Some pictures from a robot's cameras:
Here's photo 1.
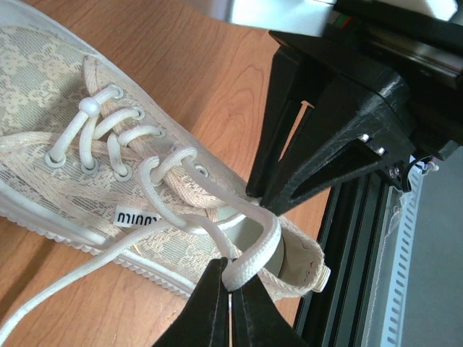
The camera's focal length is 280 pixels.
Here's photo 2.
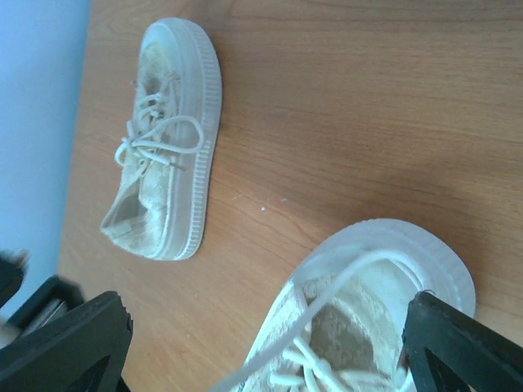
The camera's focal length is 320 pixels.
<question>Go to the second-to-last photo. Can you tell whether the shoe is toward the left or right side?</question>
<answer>left</answer>
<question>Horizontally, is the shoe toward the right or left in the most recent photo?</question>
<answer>left</answer>
